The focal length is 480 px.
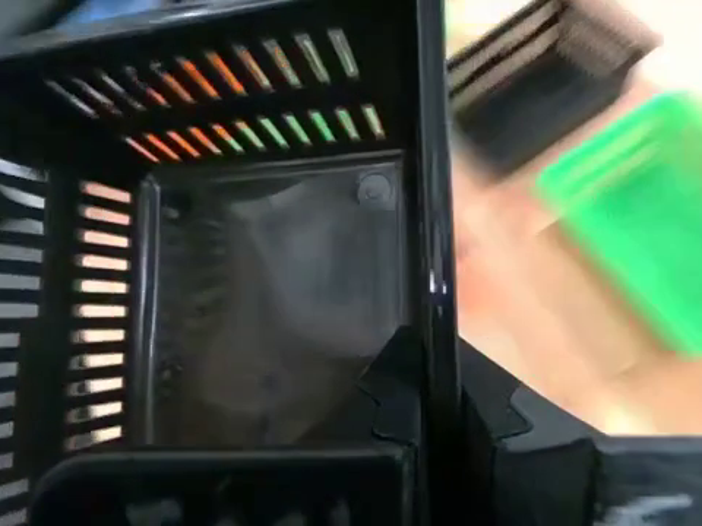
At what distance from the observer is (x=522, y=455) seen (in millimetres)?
52

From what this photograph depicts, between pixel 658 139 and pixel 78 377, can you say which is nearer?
pixel 78 377

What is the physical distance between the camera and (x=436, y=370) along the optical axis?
79 millimetres

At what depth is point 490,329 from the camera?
1.149ft

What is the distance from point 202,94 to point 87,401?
0.12 metres

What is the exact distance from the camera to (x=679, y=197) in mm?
330

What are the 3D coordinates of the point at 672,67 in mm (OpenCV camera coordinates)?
(263, -160, 371)

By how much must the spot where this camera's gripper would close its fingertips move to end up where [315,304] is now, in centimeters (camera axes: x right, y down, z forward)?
(-3.0, -0.4, 6.7)

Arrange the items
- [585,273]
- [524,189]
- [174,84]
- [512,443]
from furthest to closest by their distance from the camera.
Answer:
[524,189]
[585,273]
[174,84]
[512,443]

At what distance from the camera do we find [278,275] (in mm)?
181

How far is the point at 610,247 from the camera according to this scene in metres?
0.34

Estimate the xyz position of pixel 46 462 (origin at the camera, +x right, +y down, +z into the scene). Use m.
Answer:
(-0.102, 0.067, 0.164)

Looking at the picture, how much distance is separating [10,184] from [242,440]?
115 millimetres

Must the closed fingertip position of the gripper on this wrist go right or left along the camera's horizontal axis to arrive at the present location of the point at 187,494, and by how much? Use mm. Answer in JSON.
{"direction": "left", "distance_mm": 30}

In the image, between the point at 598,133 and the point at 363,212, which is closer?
the point at 363,212

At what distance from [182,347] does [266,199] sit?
66 mm

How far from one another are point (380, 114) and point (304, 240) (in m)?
0.05

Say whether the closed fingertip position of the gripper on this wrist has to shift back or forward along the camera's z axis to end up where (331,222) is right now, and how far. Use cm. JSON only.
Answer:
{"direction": "forward", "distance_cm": 7.1}

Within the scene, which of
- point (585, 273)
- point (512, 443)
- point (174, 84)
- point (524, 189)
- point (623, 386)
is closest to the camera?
point (512, 443)

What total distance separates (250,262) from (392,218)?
0.188 ft

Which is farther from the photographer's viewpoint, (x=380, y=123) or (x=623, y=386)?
(x=623, y=386)

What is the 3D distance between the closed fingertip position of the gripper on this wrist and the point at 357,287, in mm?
66

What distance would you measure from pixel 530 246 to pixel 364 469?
1.172 feet

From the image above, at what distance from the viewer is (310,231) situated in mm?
181

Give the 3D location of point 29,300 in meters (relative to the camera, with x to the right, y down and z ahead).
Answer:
(-0.106, 0.012, 0.163)

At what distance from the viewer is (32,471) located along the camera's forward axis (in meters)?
0.16

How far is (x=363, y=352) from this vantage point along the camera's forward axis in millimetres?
166
